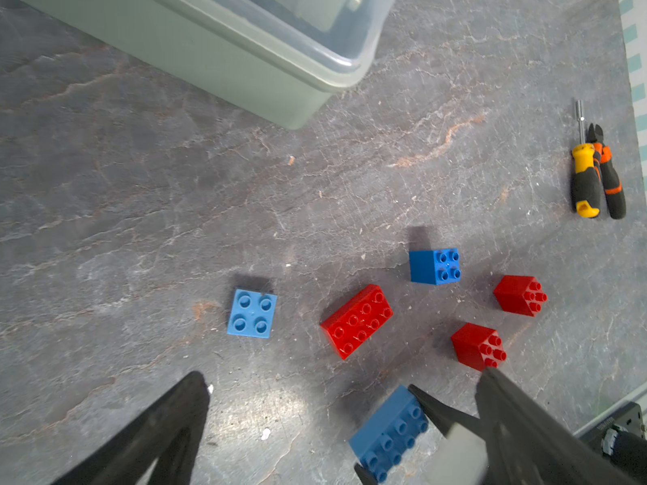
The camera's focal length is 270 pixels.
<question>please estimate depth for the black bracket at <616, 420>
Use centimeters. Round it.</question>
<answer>38 centimetres</answer>
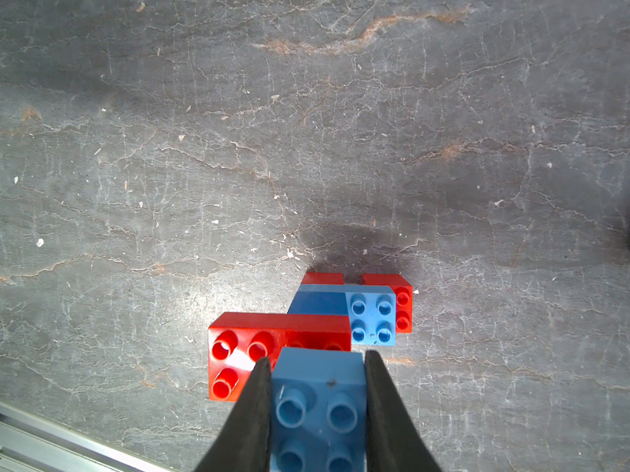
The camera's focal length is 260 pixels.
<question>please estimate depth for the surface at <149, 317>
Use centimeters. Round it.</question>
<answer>25 centimetres</answer>
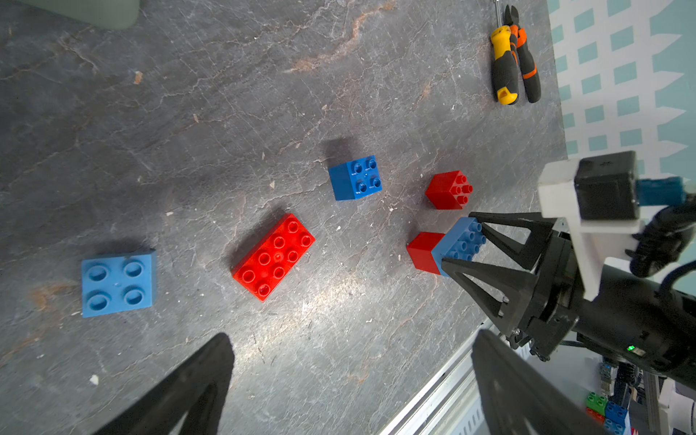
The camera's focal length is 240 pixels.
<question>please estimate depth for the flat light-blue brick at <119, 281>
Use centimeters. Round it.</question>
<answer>15 centimetres</answer>
